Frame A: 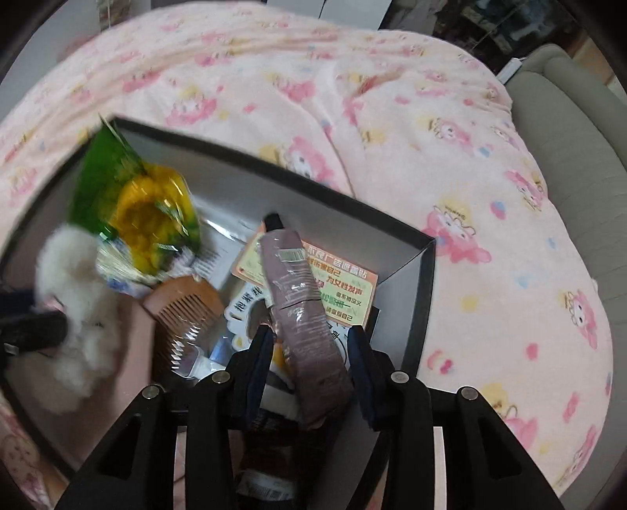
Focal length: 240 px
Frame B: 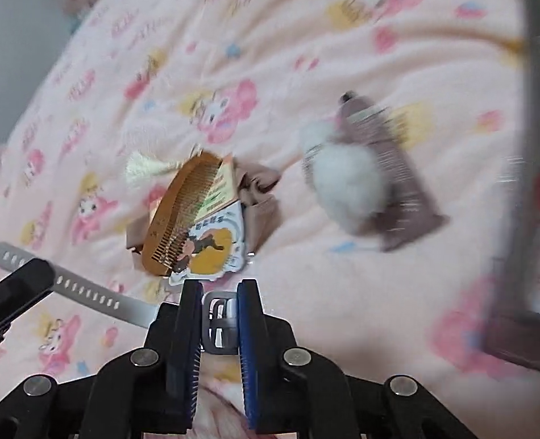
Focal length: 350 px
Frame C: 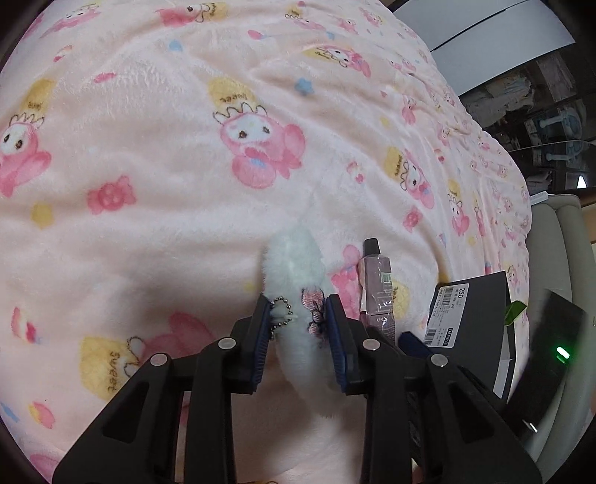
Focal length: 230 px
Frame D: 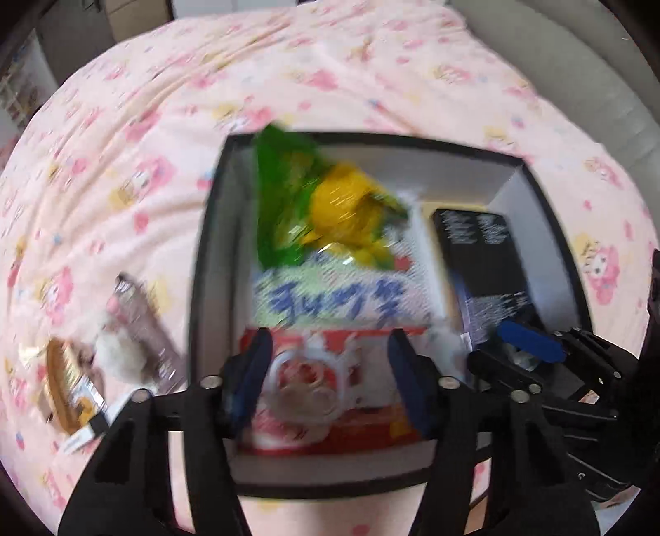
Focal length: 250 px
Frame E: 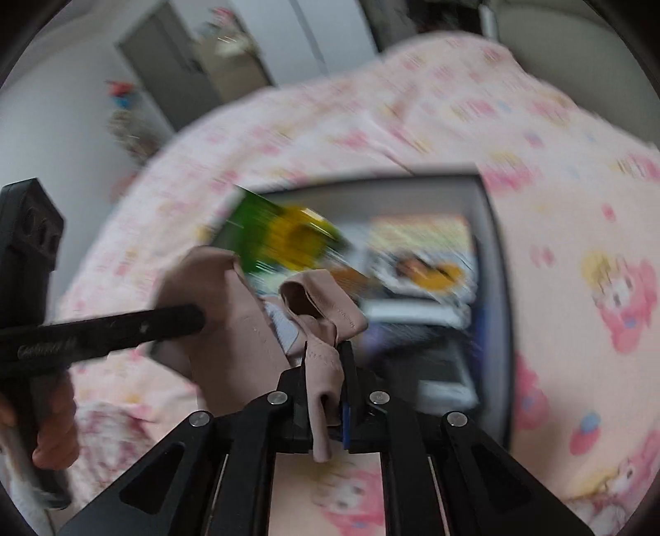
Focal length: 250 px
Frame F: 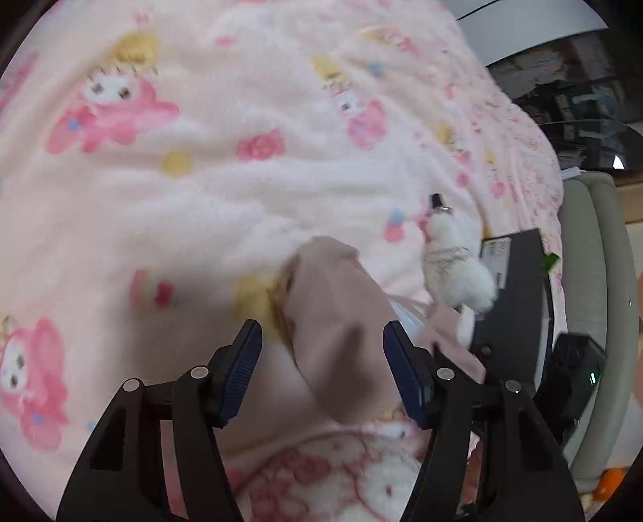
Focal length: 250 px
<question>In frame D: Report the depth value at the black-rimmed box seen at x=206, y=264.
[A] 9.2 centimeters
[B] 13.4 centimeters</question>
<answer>[B]</answer>
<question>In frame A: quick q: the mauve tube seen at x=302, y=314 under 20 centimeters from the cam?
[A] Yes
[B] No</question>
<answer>[A]</answer>
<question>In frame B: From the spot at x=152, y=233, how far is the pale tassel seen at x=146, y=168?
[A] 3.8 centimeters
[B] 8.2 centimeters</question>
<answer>[B]</answer>
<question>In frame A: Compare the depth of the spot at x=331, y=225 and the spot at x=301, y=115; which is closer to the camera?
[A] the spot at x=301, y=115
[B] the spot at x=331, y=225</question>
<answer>[B]</answer>
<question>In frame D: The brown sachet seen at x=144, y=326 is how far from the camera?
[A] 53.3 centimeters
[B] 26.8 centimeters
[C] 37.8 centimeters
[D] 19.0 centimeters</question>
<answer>[D]</answer>
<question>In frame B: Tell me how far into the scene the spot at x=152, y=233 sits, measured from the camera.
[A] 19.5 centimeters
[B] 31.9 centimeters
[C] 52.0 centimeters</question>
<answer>[B]</answer>
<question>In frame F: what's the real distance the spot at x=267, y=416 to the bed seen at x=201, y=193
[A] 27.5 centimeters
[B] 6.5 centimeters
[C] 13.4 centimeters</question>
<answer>[C]</answer>
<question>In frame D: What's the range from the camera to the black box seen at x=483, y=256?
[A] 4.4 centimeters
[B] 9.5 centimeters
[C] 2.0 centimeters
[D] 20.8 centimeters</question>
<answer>[D]</answer>
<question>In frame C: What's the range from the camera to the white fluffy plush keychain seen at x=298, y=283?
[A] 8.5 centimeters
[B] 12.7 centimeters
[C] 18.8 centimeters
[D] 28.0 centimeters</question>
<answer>[B]</answer>
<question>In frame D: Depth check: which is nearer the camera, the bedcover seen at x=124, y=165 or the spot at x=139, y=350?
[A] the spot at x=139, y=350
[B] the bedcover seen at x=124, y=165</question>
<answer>[A]</answer>
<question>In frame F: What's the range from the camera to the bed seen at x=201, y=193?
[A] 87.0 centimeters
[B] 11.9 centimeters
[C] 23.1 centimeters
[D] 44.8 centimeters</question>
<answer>[B]</answer>
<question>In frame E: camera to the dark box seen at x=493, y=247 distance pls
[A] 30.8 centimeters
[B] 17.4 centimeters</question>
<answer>[B]</answer>
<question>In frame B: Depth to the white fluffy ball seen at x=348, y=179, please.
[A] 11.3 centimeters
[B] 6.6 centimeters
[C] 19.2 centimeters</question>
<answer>[C]</answer>
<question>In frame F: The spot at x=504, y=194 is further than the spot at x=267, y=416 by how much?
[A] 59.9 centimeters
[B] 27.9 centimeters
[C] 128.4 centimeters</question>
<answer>[B]</answer>
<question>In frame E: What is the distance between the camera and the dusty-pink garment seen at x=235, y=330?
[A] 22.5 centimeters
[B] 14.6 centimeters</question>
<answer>[B]</answer>
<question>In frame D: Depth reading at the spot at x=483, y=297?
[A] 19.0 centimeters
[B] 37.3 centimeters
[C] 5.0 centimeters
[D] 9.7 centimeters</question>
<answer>[A]</answer>
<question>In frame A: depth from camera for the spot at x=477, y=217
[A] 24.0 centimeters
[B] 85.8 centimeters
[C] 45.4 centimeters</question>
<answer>[A]</answer>
